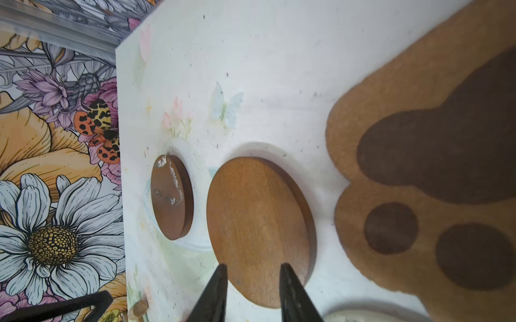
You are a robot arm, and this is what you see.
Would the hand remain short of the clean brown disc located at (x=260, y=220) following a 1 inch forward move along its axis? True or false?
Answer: true
